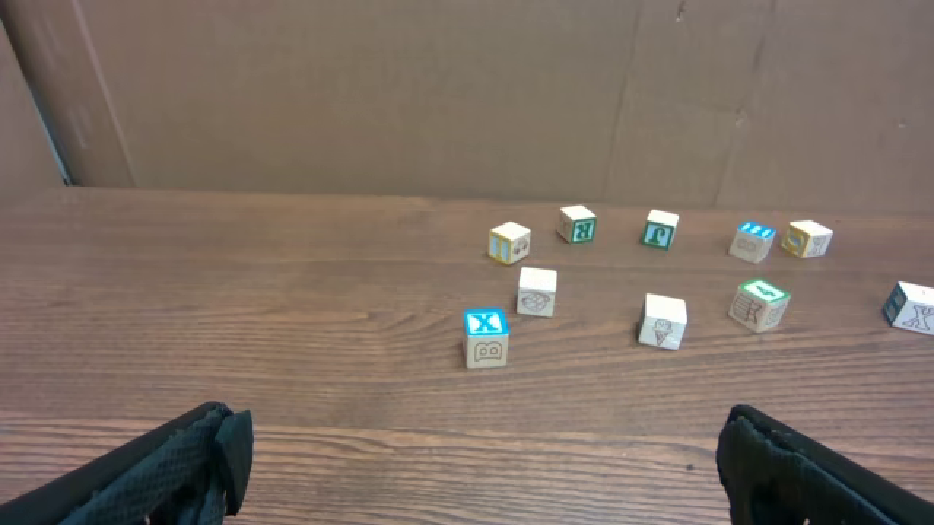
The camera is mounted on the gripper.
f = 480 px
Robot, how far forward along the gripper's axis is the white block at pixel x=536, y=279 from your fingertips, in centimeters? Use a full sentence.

Along where the gripper points, the separation between its tips and the white block at pixel x=536, y=279 is 28.2 cm.

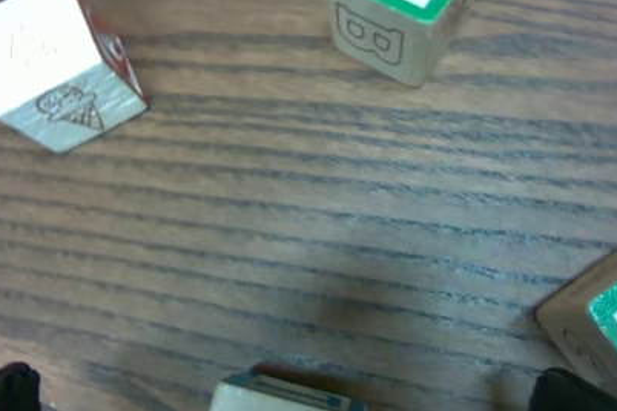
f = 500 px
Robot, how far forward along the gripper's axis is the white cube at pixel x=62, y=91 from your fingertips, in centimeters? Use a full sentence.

Along where the gripper points, the separation between its tips and the white cube at pixel x=62, y=91 is 5.2 cm.

